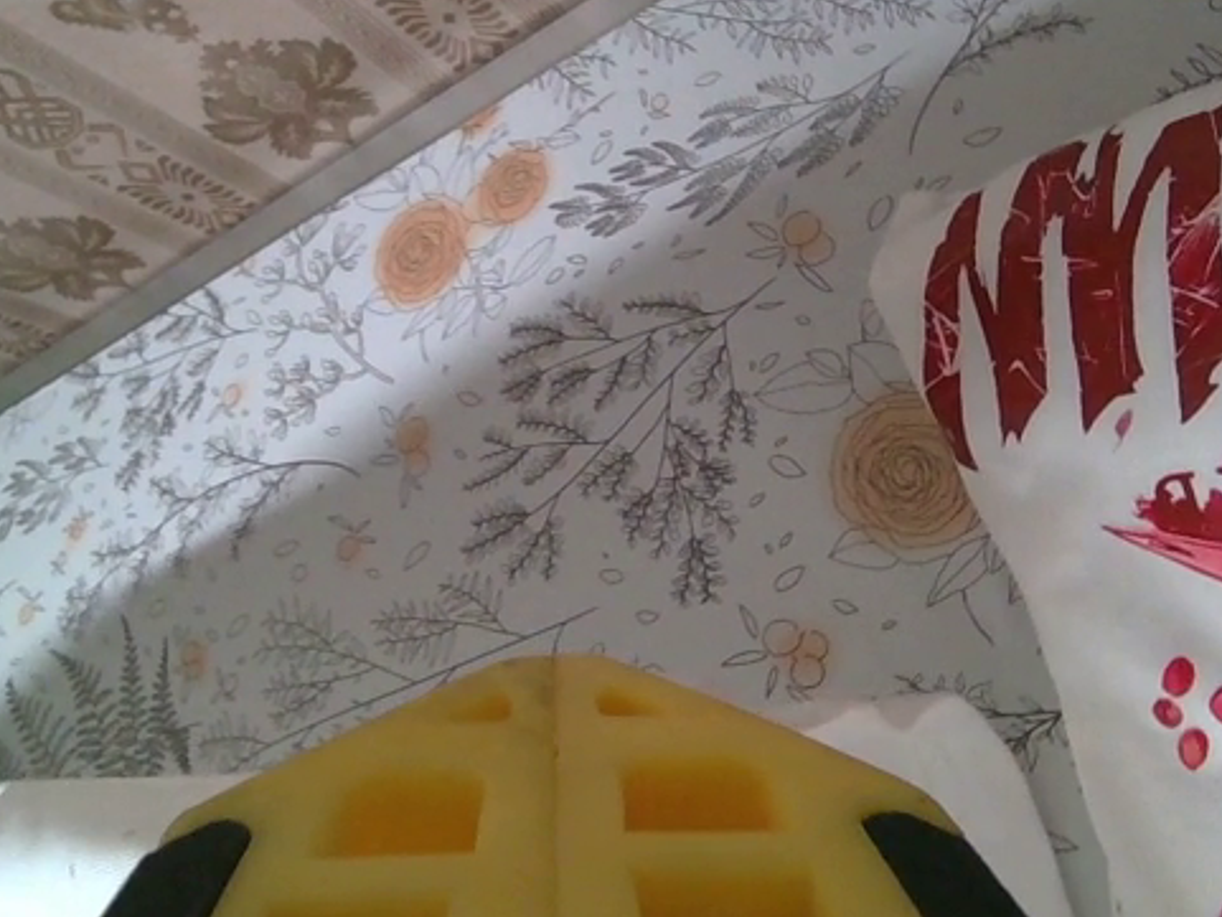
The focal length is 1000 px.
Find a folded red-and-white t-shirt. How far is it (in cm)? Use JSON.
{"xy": [1172, 407], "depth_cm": 15.3}
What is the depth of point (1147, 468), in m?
0.158
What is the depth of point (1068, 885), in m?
0.197
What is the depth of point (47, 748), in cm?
37.7
